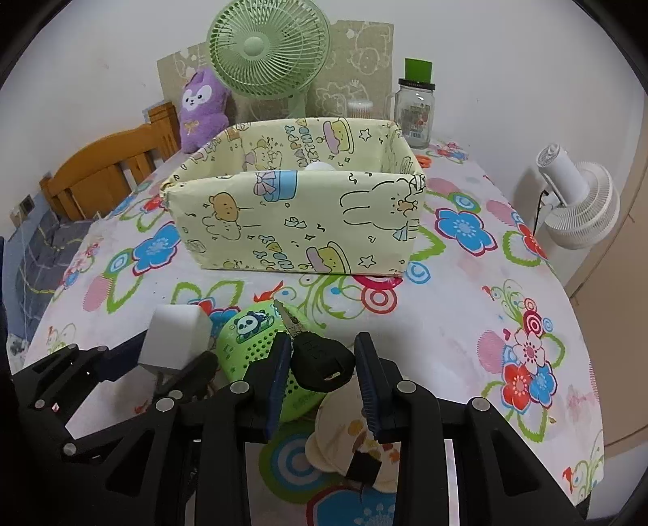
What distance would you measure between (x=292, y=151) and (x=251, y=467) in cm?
30.6

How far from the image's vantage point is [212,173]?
22.0cm

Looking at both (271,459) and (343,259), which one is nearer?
(271,459)

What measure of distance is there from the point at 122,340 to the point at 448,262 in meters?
0.328

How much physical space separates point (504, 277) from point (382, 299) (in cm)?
13.8

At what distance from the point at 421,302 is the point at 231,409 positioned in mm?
171

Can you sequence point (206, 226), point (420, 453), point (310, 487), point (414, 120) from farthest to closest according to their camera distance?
point (414, 120)
point (206, 226)
point (310, 487)
point (420, 453)

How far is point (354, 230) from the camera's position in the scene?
0.170 m

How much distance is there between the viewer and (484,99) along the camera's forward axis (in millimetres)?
404

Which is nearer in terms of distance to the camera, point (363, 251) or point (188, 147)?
point (363, 251)

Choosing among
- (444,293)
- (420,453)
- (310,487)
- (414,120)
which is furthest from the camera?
(414,120)

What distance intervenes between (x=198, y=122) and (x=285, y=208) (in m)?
0.476

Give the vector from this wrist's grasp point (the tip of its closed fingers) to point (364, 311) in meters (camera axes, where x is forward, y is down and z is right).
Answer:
(0.063, -0.010, 0.032)

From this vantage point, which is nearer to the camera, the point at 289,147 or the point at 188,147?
the point at 289,147

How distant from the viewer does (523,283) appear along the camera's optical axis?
19.8 cm

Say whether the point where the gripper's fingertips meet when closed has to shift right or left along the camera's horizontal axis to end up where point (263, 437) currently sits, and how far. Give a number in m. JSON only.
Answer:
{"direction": "left", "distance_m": 0.019}

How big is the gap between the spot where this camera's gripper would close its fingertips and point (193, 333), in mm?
78

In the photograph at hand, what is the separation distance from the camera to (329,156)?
26.8 centimetres

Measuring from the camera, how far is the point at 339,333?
181 millimetres

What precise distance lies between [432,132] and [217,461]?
0.692 metres

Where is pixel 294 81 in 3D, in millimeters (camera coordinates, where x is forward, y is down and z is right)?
(307, -314, -45)

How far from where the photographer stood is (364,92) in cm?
46.0

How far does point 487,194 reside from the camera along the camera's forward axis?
12.31 inches

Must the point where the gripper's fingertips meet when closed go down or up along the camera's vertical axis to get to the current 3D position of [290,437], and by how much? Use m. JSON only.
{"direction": "down", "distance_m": 0.064}

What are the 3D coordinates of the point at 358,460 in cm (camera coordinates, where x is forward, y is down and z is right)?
(11.5, 10.6, 2.1)

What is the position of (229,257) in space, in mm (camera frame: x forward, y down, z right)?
(206, -17, -80)

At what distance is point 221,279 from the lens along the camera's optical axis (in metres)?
0.220
